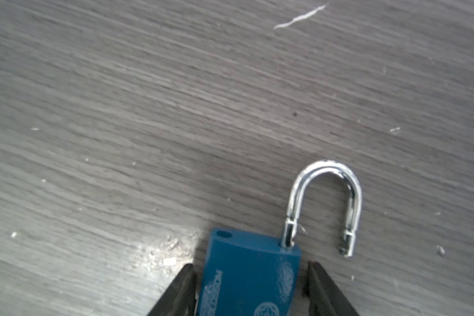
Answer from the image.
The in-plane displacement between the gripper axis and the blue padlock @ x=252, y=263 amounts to 0.1 centimeters to the right and 1.4 centimeters up.
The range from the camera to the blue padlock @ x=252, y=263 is 8.3 centimeters.
